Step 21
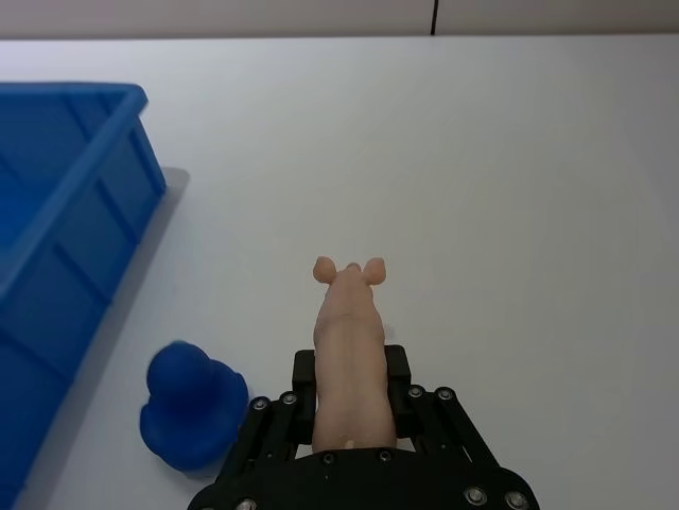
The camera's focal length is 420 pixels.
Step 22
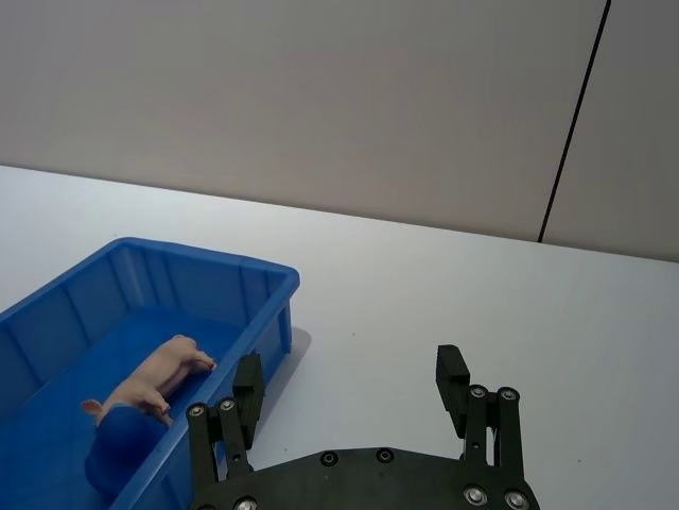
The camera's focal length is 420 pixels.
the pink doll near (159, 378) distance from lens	29.2 centimetres
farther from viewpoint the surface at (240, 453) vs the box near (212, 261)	the box near (212, 261)
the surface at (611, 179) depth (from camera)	43.9 centimetres
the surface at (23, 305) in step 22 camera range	29.2 centimetres
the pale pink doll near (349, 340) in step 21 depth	15.6 centimetres
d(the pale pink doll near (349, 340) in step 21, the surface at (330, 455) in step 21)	4.9 centimetres
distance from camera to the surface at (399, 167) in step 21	31.4 centimetres
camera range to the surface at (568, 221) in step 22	47.7 centimetres
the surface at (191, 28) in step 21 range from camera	46.0 centimetres
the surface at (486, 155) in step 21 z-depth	31.9 centimetres
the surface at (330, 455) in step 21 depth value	11.3 centimetres
